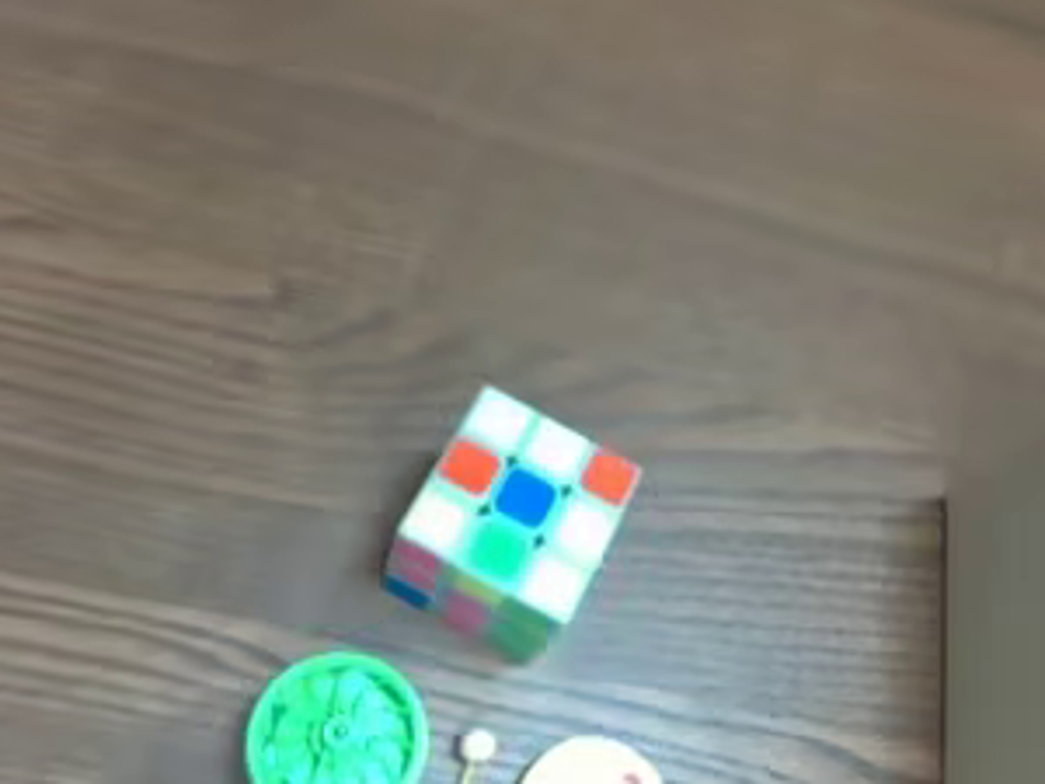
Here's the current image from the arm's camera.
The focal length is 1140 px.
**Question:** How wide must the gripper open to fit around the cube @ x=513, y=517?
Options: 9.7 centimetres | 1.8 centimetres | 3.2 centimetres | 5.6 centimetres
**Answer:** 5.6 centimetres

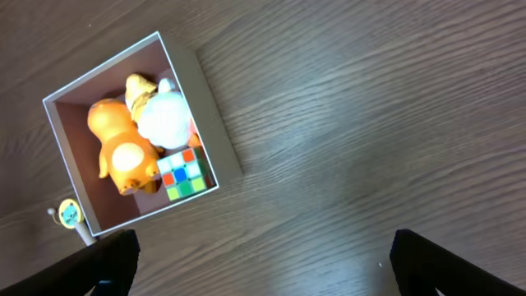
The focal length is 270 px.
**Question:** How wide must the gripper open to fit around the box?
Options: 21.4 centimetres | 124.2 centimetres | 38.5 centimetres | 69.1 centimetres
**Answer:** 21.4 centimetres

